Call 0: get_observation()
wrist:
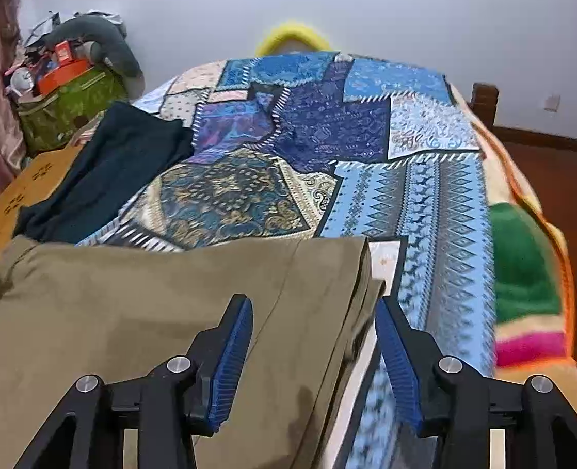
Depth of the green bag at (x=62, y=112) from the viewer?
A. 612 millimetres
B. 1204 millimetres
B.
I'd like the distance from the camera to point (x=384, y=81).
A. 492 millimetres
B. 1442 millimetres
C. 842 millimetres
A.
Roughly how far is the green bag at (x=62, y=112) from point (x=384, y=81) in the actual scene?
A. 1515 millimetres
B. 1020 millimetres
A.
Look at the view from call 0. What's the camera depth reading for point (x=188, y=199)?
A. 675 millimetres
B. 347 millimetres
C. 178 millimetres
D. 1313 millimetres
B.
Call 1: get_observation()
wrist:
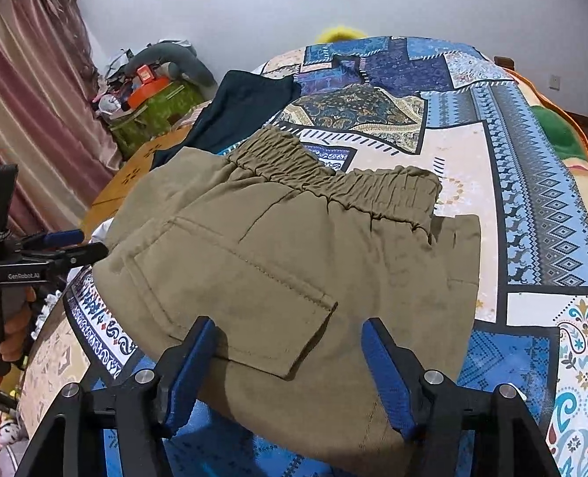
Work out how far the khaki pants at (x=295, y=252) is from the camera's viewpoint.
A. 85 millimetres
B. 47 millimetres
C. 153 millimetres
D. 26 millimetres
C.
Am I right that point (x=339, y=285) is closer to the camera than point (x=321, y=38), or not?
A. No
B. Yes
B.
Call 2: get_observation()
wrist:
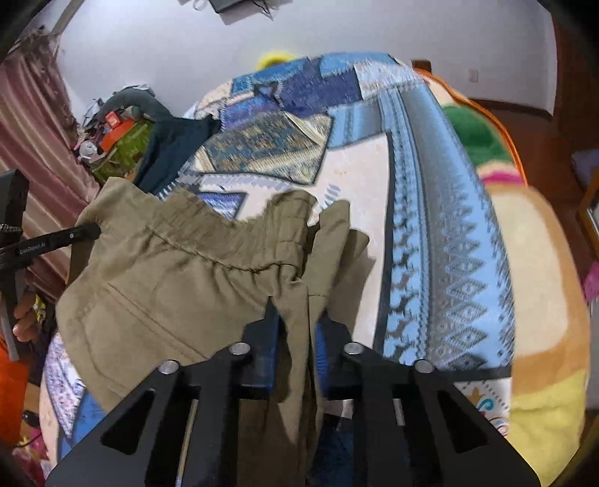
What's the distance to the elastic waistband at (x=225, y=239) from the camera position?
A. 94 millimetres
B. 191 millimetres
B.
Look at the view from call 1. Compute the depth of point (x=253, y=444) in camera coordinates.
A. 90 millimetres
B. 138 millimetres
A.
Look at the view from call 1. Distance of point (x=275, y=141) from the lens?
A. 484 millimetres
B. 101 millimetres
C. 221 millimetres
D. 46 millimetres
C.
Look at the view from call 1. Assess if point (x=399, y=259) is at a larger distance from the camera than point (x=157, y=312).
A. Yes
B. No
A.
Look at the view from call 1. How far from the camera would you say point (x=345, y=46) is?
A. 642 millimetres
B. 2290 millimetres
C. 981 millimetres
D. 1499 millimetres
A.
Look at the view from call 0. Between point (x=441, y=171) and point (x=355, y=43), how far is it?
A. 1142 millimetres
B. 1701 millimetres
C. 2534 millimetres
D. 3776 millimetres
A.
